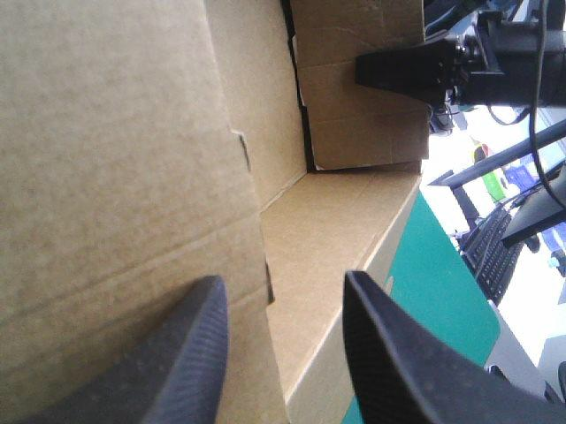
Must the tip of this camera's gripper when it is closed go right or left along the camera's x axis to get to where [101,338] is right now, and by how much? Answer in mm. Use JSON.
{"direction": "left", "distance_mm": 41}

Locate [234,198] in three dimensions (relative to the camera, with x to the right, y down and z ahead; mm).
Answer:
(-12, 2, 120)

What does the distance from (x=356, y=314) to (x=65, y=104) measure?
75 millimetres

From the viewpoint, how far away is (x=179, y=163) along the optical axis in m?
0.11

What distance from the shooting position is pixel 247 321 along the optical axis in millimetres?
130

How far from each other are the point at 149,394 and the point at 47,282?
1.44 inches

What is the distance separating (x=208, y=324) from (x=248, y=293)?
3.4 centimetres

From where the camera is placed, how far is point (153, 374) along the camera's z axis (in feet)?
0.24

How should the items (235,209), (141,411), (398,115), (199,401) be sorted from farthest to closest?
1. (398,115)
2. (235,209)
3. (199,401)
4. (141,411)

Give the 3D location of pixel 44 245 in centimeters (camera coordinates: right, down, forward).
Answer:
(-4.6, 1.1, 8.6)

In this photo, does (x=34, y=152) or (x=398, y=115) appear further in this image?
(x=398, y=115)

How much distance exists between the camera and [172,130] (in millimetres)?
103

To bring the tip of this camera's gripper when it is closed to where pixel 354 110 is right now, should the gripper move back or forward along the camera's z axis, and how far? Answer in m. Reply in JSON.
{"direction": "forward", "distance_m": 0.238}

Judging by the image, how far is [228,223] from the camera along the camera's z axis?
0.393ft

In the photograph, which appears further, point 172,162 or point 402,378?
point 172,162

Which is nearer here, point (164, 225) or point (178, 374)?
point (178, 374)

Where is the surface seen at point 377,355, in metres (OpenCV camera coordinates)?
(0.019, 0.032, 0.085)

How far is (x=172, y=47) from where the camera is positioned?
3.92 inches

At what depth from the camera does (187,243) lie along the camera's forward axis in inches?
4.36

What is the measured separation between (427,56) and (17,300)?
1.004 feet

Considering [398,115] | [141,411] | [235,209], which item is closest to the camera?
[141,411]

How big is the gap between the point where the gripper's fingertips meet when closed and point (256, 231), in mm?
22

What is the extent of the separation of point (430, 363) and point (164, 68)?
3.16 inches

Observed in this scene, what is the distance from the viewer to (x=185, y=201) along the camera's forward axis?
108 millimetres

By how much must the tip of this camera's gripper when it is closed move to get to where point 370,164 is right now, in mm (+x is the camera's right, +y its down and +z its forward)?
(74, -53, 245)

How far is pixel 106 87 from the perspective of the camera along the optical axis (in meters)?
0.09

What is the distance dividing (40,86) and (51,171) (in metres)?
0.02
